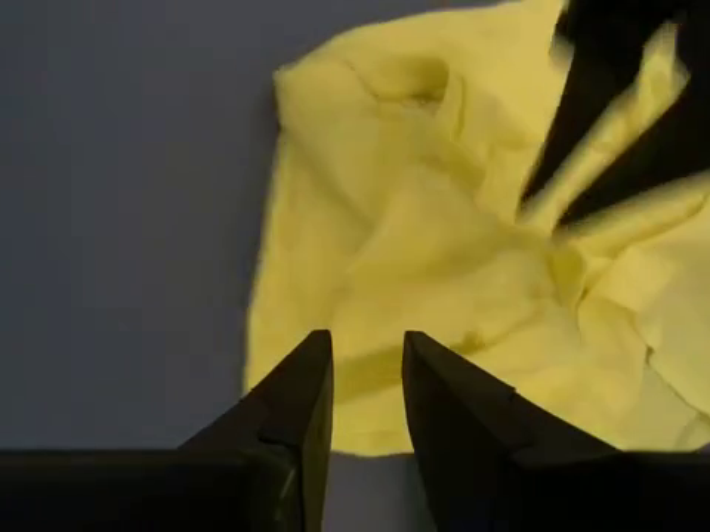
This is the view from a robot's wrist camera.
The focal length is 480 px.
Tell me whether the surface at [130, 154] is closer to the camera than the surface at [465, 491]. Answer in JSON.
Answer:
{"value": false}
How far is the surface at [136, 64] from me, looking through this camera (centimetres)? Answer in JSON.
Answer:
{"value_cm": 24.0}
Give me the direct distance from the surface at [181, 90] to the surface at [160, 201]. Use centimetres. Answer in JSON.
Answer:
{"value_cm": 6.2}
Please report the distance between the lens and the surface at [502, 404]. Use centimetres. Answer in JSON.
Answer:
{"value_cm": 7.2}
